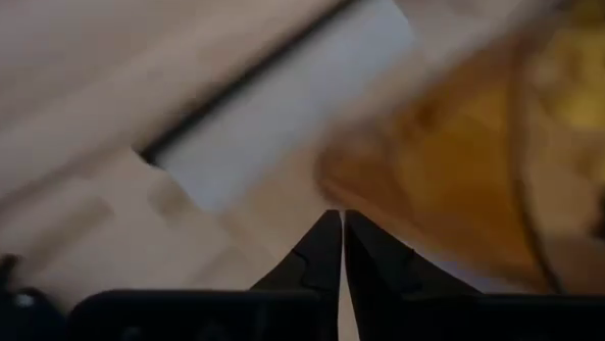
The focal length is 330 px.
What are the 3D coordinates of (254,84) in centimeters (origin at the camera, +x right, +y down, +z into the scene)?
(-3.0, -5.5, 21.1)

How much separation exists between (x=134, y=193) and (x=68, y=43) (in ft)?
0.494

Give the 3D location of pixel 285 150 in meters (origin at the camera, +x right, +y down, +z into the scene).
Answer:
(-0.011, -0.013, 0.214)

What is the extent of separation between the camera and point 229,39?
0.353 metres

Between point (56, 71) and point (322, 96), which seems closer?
point (322, 96)

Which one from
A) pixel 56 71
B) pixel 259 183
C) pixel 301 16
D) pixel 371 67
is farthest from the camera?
pixel 301 16

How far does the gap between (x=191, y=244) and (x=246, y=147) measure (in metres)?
0.174

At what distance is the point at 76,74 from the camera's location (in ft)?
1.018

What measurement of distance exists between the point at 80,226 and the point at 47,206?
31mm

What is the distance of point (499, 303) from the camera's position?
1.35 inches

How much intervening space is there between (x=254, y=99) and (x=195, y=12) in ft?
0.642

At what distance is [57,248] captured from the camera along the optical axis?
0.990 feet

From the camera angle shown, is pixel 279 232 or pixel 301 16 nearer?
pixel 279 232

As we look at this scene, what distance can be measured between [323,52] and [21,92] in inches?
10.78

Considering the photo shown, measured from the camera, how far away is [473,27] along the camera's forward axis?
452 millimetres

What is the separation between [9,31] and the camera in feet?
0.974

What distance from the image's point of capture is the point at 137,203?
322 millimetres

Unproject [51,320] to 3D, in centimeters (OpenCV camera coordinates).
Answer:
(-21.0, 12.5, 28.0)

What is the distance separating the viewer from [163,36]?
1.095 ft

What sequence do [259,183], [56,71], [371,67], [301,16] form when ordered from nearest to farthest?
1. [259,183]
2. [371,67]
3. [56,71]
4. [301,16]

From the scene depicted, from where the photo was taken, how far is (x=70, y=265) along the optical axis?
0.998 feet

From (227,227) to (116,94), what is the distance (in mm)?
207
